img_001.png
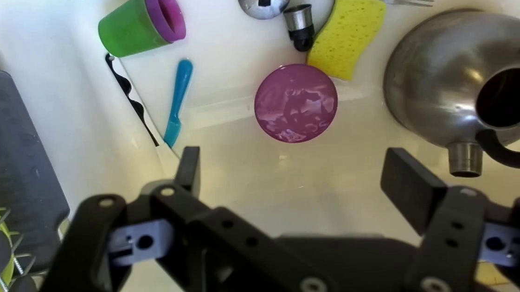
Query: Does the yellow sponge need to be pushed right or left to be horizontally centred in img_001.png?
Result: Left
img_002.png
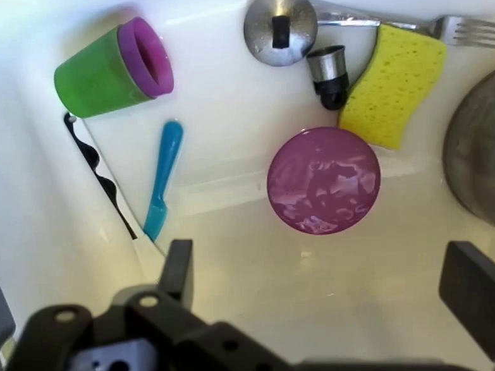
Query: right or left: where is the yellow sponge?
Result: Right
